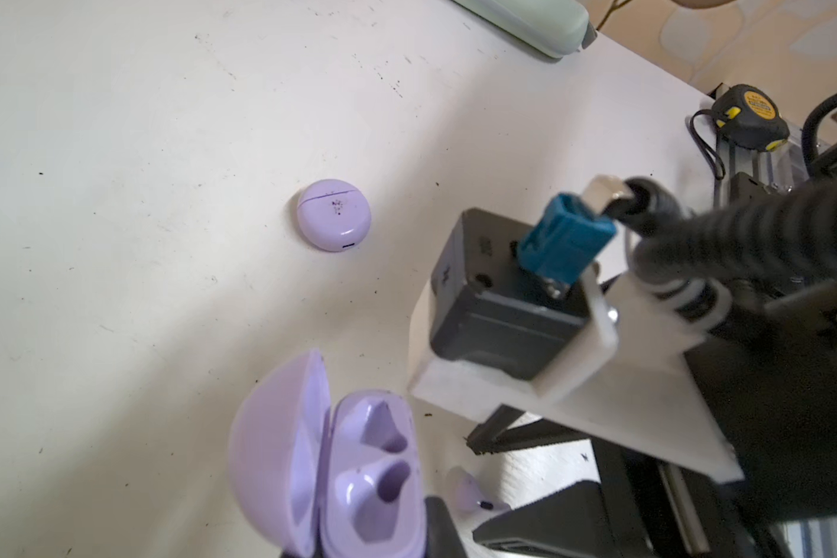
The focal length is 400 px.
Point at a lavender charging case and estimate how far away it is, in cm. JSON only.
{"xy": [323, 469], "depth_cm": 8.5}
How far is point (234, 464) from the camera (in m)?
0.076
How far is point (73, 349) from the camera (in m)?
0.201
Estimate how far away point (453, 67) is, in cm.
40.9
